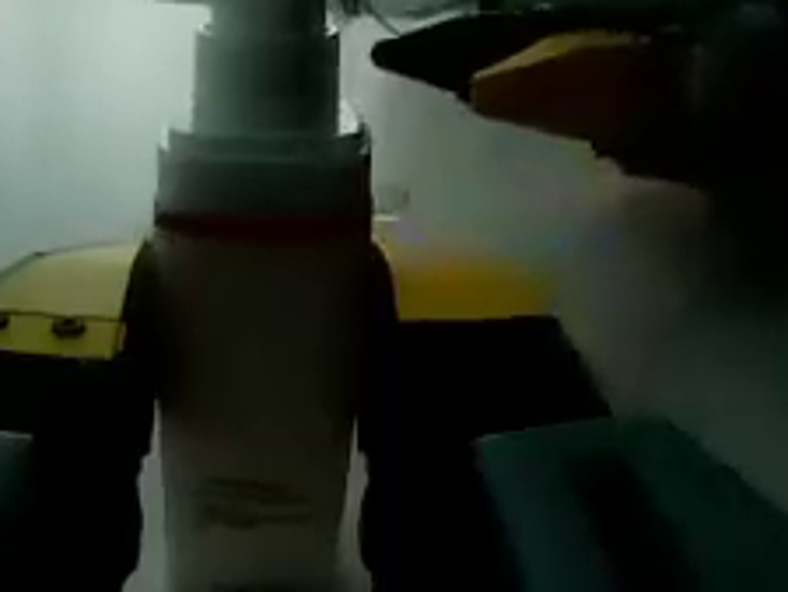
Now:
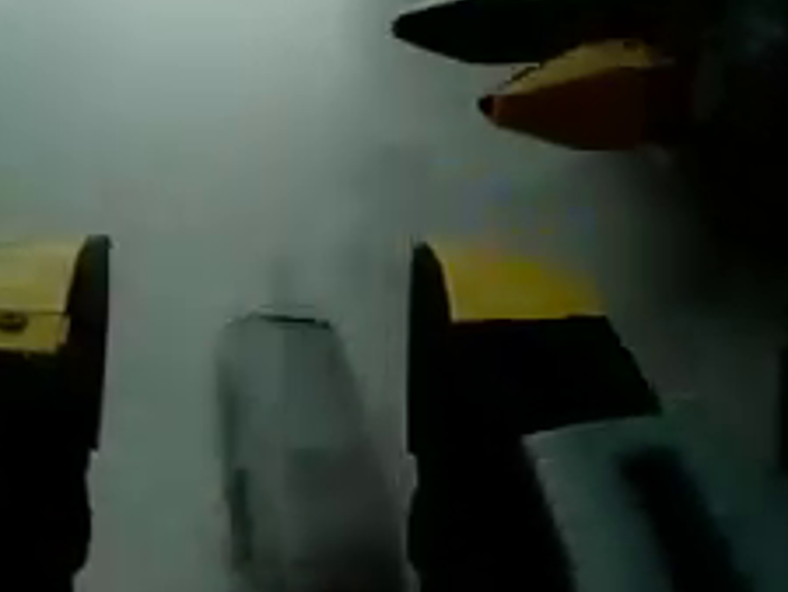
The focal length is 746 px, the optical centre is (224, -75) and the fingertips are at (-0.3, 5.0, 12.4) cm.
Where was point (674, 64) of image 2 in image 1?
[652, 44]
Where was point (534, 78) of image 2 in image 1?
[510, 62]
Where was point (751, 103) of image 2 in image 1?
[739, 87]
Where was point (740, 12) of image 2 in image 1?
[725, 7]
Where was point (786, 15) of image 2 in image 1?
out of view
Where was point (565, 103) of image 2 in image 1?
[546, 85]
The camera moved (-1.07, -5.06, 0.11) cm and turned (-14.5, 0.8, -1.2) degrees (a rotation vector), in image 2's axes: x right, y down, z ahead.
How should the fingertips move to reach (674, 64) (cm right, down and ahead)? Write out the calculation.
Same point in image 1: (652, 44)
Lens distortion: noticeable, but triangulation still works here
With the camera's turn undone = (652, 44) rotated by (14.5, -0.8, 1.2) degrees = (634, -137)
Disparity in y = -137 - 64 = -201 px
Pixels from centre = -137 - (-75) = -62 px
Depth = (focal length * move down - pixels from centre * move ahead) / disparity = (746 * (-5.06) - (-62) * 0.11) / (-201) = (-3774.76 - (-6.82)) / (-201) = -3767.94 / (-201) = 18.7 cm
Right of the camera: about 13.2 cm
Down from the camera: about 4.1 cm
Offset = (right, down, depth) - fingertips = (13.2, 4.1, 18.7) - (-0.3, 5.0, 12.4) = (13.5, -0.9, 6.3) cm
Between the fingers? no
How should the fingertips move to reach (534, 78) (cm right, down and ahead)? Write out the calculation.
Same point in image 1: (510, 62)
Lens distortion: noticeable, but triangulation still works here
With the camera's turn undone = (510, 62) rotated by (14.5, -0.8, 1.2) degrees = (493, -123)
Disparity in y = -123 - 78 = -201 px
Pixels from centre = -123 - (-75) = -48 px
Depth = (focal length * move down - pixels from centre * move ahead) / disparity = (746 * (-5.06) - (-48) * 0.11) / (-201) = (-3774.76 - (-5.28)) / (-201) = -3769.48 / (-201) = 18.8 cm
Right of the camera: about 8.4 cm
Down from the camera: about 4.2 cm
Offset = (right, down, depth) - fingertips = (8.4, 4.2, 18.8) - (-0.3, 5.0, 12.4) = (8.7, -0.8, 6.4) cm
Between the fingers? no
